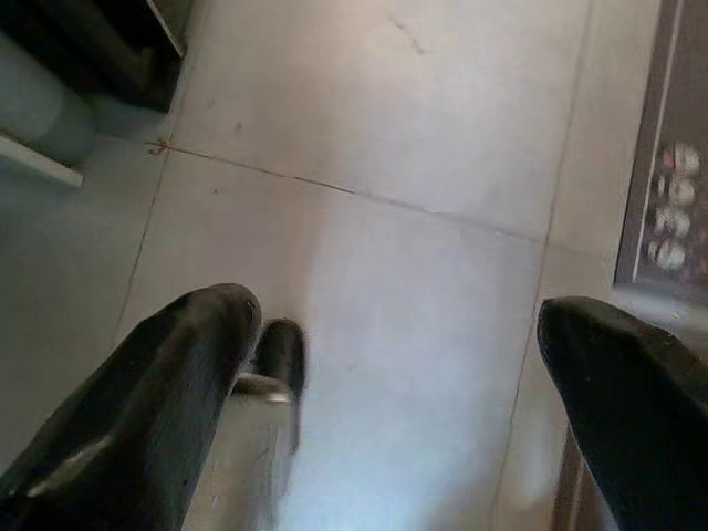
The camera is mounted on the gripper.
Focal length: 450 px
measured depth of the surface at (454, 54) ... 70cm
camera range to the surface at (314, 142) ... 67cm
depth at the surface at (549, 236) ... 69cm
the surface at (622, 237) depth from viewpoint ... 70cm
